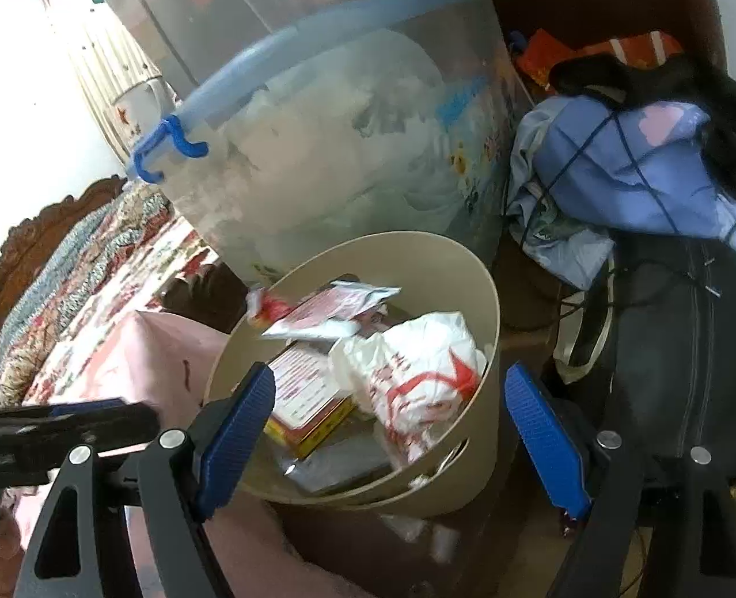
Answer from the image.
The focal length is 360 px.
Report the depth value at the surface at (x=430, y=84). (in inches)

11.2 in

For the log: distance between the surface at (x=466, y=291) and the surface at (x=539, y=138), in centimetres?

29.5 cm

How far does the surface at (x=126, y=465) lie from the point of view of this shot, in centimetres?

6.7 cm

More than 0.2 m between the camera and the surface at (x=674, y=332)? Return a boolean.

True

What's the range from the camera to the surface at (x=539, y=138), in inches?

15.3 in

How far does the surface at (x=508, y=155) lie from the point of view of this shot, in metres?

0.478 m

